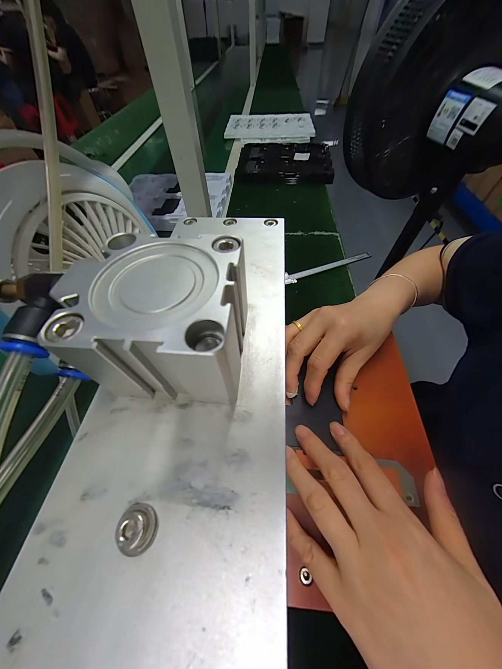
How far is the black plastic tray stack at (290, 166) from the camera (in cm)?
81.0
